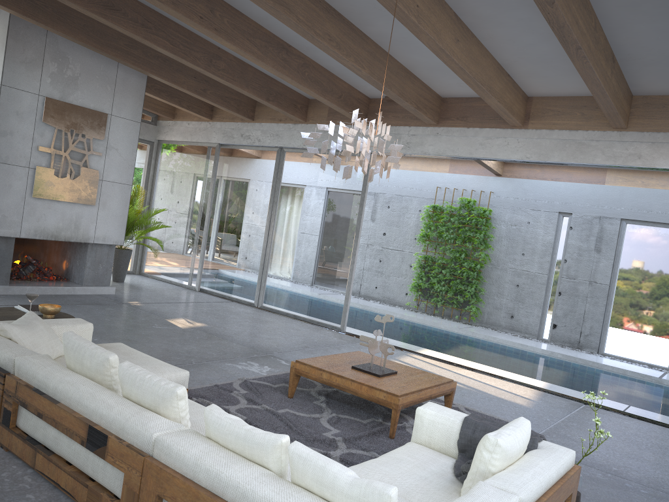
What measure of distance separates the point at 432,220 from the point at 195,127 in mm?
5203

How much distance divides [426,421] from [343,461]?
0.65m

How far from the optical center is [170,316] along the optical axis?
7983mm

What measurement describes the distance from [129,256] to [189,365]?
17.1 ft

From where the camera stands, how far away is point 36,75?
7.60 meters

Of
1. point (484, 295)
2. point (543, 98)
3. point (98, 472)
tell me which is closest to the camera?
point (98, 472)

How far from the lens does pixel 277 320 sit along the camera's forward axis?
29.3 ft

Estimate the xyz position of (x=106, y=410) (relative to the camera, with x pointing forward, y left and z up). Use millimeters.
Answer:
(2836, 1118, -779)

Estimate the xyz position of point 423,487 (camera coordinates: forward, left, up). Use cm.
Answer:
(298, -45, -122)

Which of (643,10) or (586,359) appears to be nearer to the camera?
(643,10)

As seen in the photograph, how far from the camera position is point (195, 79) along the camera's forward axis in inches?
349

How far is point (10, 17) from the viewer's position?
7.25 meters

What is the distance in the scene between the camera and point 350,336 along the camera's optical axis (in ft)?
28.1

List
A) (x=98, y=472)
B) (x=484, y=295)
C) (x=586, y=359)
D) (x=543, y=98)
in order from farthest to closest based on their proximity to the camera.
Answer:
1. (x=484, y=295)
2. (x=586, y=359)
3. (x=543, y=98)
4. (x=98, y=472)

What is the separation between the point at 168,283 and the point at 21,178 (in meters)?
3.93

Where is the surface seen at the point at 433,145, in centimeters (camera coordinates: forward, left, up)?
(791, -135, 144)

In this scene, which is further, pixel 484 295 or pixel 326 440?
pixel 484 295

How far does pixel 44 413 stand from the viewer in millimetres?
3092

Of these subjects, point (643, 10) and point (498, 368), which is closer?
point (643, 10)

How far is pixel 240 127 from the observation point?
10150 mm

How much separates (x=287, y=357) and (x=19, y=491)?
3.84 meters

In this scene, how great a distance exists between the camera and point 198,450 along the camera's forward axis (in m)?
2.48

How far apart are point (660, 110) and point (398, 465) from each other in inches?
204
